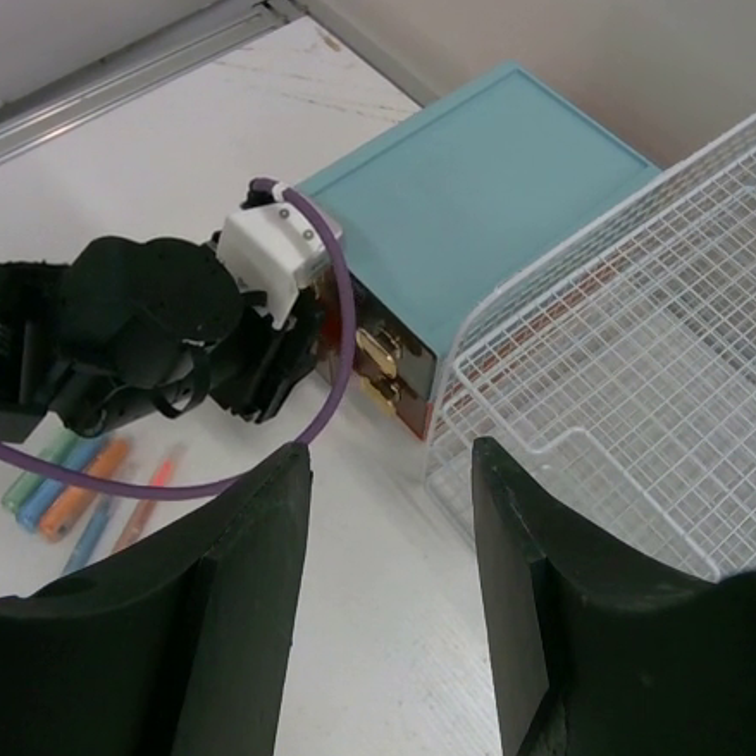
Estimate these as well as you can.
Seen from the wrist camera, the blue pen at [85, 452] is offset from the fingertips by 24.0 cm left.
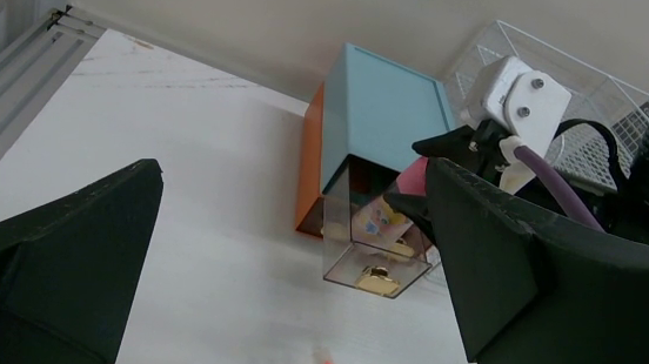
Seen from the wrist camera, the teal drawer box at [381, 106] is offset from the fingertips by 9.7 cm right.
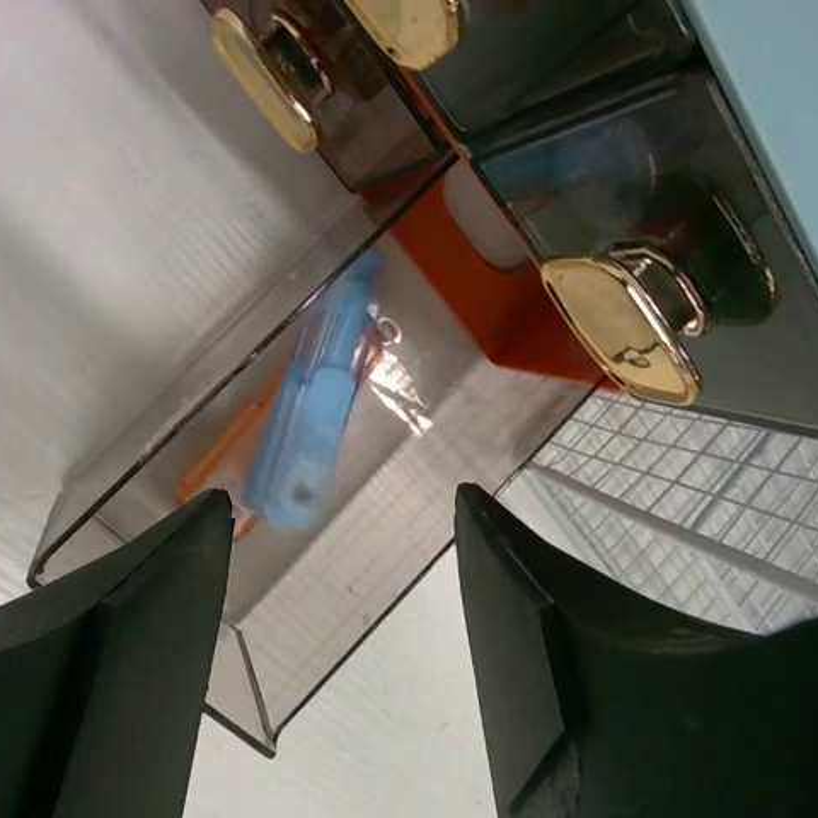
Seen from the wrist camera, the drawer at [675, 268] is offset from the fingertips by 6.3 cm right.
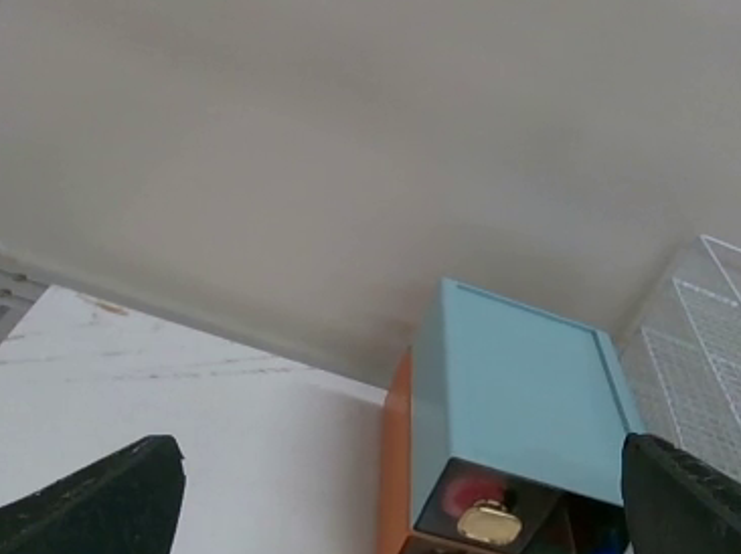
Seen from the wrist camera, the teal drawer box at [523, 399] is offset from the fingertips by 7.5 cm right.
